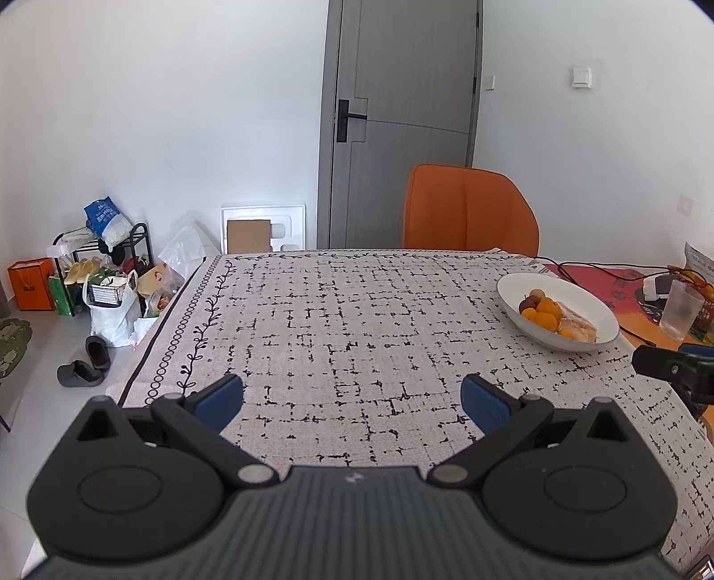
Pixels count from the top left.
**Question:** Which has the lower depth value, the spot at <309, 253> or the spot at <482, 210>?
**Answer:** The spot at <309, 253>

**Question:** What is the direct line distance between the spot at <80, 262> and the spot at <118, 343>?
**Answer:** 66.3 cm

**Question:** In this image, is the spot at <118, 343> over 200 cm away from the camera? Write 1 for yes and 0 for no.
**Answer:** 0

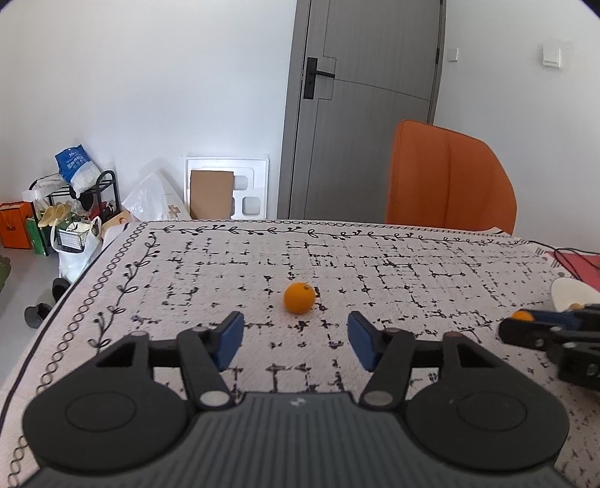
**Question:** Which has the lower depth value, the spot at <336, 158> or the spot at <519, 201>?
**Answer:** The spot at <519, 201>

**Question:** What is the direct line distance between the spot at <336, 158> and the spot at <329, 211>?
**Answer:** 32.2 cm

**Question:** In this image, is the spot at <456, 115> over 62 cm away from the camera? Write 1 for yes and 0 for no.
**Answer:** 1

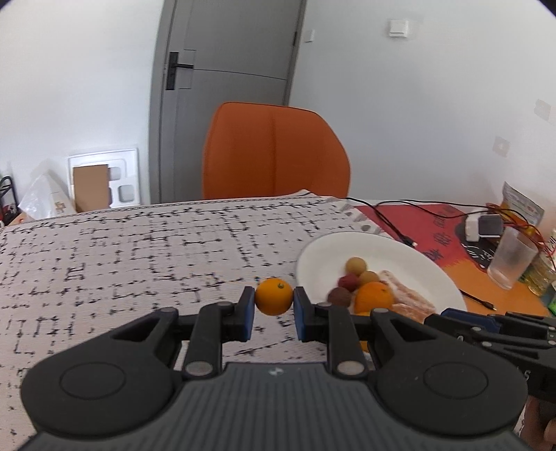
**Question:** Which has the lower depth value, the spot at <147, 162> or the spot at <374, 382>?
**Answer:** The spot at <374, 382>

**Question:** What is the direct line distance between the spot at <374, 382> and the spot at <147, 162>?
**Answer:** 163.2 cm

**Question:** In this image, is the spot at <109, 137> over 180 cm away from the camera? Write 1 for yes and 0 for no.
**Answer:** 0

